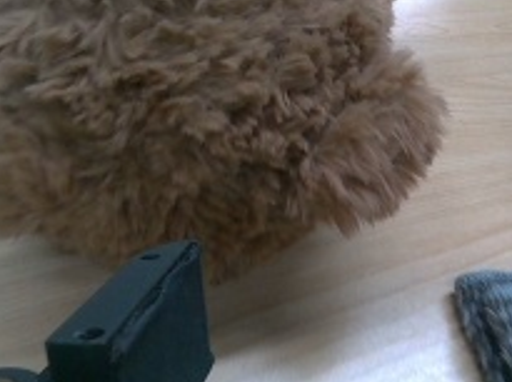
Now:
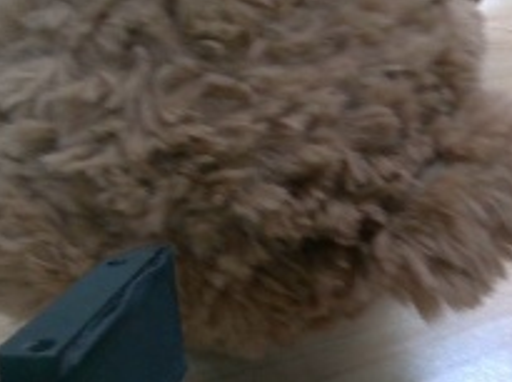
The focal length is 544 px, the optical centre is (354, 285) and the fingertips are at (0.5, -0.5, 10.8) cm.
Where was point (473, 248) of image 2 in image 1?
[377, 167]
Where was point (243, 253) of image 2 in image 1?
[192, 169]
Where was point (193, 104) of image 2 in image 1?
[150, 46]
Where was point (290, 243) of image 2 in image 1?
[231, 165]
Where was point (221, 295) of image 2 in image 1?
[174, 210]
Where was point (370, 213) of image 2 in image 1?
[296, 141]
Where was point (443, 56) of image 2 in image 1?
[351, 18]
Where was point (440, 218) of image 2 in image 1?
[350, 143]
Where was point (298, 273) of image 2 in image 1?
[238, 193]
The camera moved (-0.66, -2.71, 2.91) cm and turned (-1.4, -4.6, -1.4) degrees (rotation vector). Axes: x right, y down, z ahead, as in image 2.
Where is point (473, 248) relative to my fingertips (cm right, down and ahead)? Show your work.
Match in image 1: (377, 167)
Lens distortion: small
With the camera's turn undone = (377, 167) rotated by (1.4, 4.6, 1.4) degrees = (424, 153)
Shift in y = 153 - 248 = -95 px
Pixels from centre = 153 - 285 = -132 px
Depth = (focal length * move down - pixels from centre * move ahead) / shift = (544 * (-2.71) - (-132) * 2.91) / (-95) = (-1474.24 - (-384.12)) / (-95) = -1090.12 / (-95) = 11.5 cm
Right of the camera = (x - centre x) * depth / focal length = (473 - 354) * 11.5 / 544 = 2.5 cm
Down from the camera = (y - centre y) * depth / focal length = (248 - 285) * 11.5 / 544 = -0.8 cm
From the fingertips = (right, down, depth) - fingertips = (2.5, -0.8, 11.5) - (0.5, -0.5, 10.8) = (2.0, -0.3, 0.7) cm
Between the fingers? maybe
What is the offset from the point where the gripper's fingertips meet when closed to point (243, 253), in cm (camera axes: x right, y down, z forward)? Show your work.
Match in image 1: (192, 169)
Lens distortion: small
With the camera's turn undone = (192, 169) rotated by (1.4, 4.6, 1.4) degrees = (241, 154)
Shift in y = 154 - 253 = -99 px
Pixels from centre = 154 - 285 = -131 px
Depth = (focal length * move down - pixels from centre * move ahead) / shift = (544 * (-2.71) - (-131) * 2.91) / (-99) = (-1474.24 - (-381.21)) / (-99) = -1093.03 / (-99) = 11.0 cm
Right of the camera = (x - centre x) * depth / focal length = (243 - 354) * 11.0 / 544 = -2.2 cm
Down from the camera = (y - centre y) * depth / focal length = (253 - 285) * 11.0 / 544 = -0.6 cm
From the fingertips = (right, down, depth) - fingertips = (-2.2, -0.6, 11.0) - (0.5, -0.5, 10.8) = (-2.7, -0.1, 0.2) cm
Between the fingers? maybe
